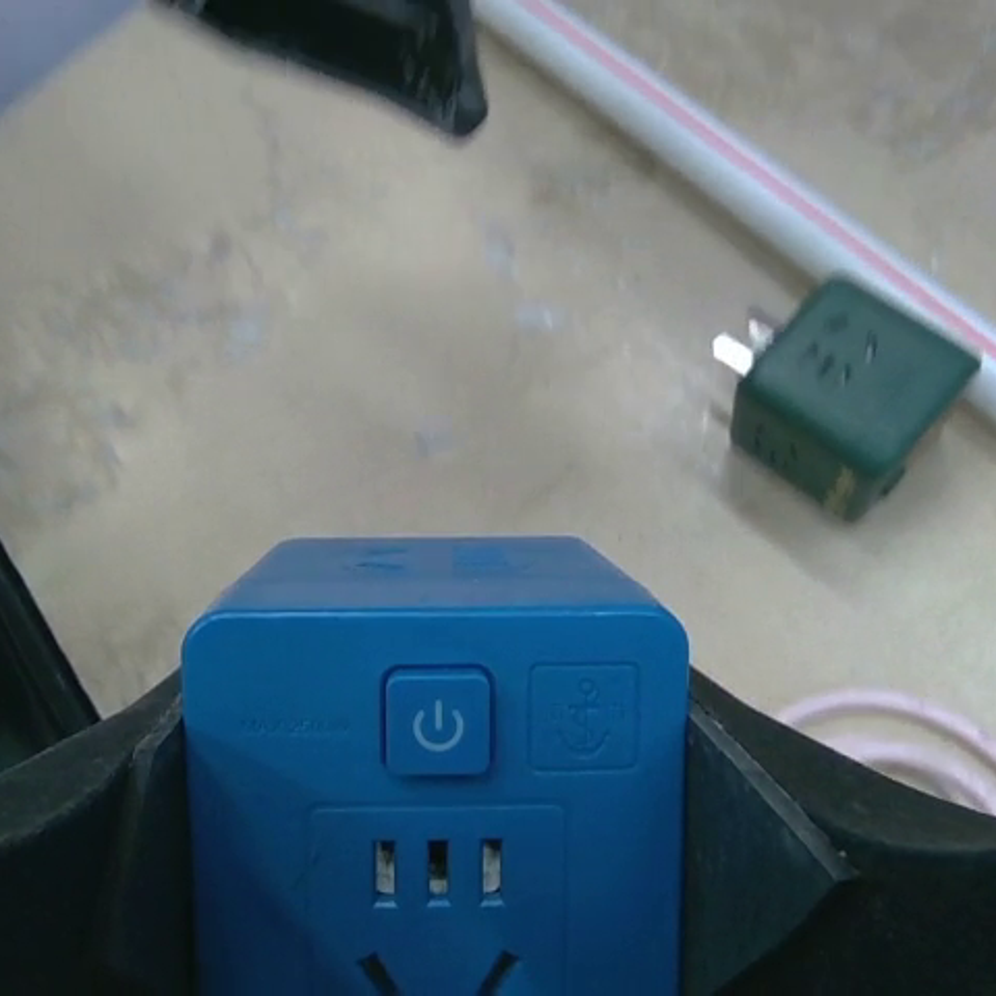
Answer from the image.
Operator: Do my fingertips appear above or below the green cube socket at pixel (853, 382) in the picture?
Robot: below
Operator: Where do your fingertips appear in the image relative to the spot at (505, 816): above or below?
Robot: above
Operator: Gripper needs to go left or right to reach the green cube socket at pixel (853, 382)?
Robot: right
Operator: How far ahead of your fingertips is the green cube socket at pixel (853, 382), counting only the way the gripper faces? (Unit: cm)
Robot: 14.5 centimeters
